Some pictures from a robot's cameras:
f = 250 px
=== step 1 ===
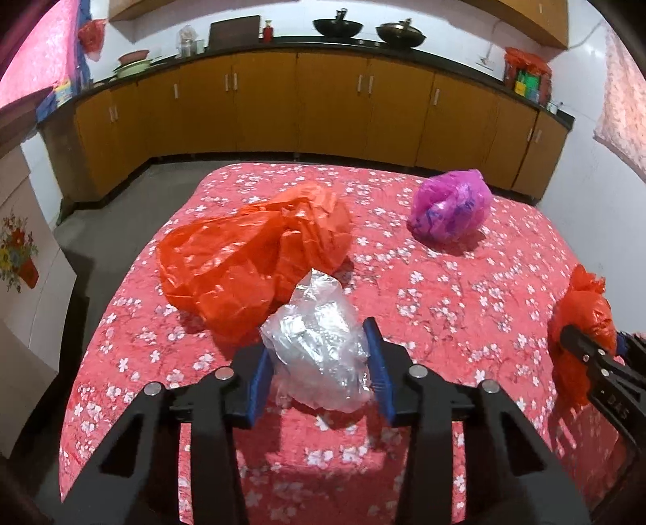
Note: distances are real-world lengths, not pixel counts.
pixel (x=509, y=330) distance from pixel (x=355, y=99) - 1.39 m
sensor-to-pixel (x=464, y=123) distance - 1.14 m
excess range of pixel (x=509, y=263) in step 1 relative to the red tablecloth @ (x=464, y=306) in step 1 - 0.04 m
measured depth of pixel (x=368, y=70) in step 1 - 1.02 m
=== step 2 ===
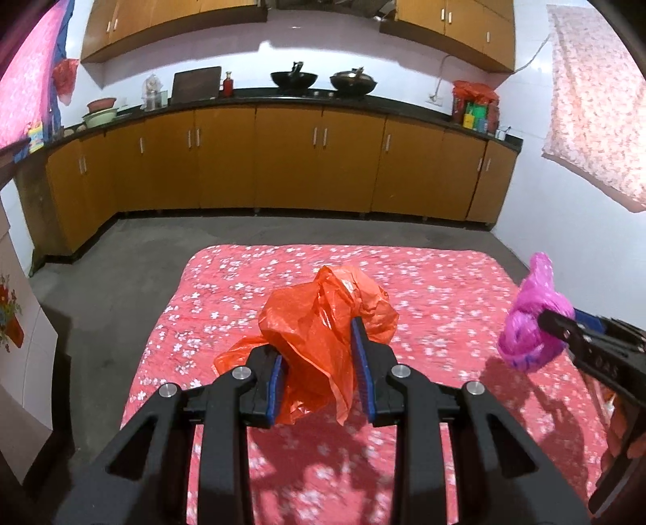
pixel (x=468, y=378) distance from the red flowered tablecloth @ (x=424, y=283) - 0.16 m
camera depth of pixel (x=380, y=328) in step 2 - 0.13 m
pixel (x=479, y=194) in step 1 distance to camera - 0.18 m
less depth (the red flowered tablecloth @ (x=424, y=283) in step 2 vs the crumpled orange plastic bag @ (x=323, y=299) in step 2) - the crumpled orange plastic bag
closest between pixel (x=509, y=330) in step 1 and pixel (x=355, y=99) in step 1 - pixel (x=509, y=330) in step 1
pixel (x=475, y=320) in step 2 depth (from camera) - 0.28 m
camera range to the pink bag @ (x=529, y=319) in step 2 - 0.15 m
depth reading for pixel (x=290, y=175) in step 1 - 0.29 m
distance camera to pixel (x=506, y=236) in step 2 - 1.62 m
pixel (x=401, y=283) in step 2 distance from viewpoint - 0.33 m
